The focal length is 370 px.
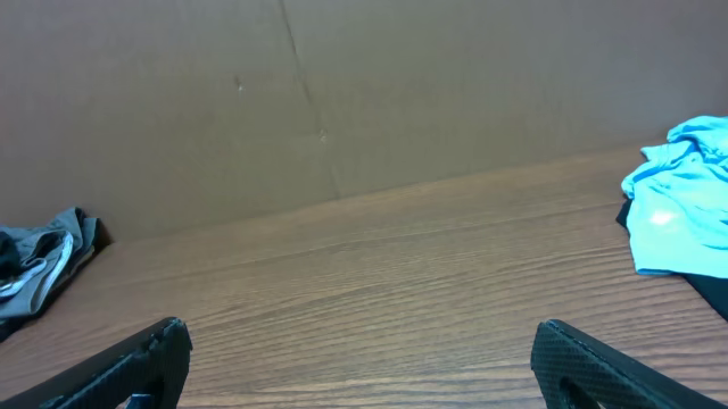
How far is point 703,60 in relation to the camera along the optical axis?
52.5 centimetres

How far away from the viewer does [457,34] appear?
0.53m

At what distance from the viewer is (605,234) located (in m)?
0.40

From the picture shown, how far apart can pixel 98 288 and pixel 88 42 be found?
0.37 meters

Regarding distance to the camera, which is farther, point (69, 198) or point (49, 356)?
point (69, 198)

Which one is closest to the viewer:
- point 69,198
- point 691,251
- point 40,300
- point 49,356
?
point 691,251

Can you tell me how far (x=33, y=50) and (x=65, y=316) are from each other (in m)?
0.40

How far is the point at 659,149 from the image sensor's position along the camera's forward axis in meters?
0.52

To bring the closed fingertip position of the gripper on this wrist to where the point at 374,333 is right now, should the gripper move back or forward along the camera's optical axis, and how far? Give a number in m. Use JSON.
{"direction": "forward", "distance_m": 0.255}

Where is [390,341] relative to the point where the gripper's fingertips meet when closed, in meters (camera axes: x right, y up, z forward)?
(0.028, -0.092, 0.242)

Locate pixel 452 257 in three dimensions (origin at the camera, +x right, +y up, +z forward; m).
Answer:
(0.105, -0.063, 0.426)

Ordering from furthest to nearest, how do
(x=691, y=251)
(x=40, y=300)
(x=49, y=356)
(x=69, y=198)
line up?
(x=69, y=198) → (x=40, y=300) → (x=49, y=356) → (x=691, y=251)

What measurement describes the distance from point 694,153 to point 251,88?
61.7 cm

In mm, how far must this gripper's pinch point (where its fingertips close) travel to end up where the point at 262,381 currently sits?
282

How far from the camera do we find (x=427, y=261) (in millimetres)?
431

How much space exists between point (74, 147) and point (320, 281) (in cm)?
51.6

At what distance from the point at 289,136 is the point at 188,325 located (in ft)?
1.04

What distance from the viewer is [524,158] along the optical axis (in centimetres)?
60.1

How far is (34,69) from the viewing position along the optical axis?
0.57 m

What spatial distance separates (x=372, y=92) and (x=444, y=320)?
0.36 metres

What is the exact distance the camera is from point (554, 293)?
0.34 m

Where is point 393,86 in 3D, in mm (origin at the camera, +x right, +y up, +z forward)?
(49, 177, 561)

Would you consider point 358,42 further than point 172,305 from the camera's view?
Yes

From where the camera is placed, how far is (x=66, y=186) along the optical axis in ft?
2.18

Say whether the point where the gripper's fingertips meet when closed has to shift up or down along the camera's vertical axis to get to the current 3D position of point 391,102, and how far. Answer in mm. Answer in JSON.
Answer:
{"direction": "up", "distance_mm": 190}

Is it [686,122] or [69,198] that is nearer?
[686,122]

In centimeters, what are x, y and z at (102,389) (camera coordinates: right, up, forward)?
(-4.5, -3.3, 6.4)
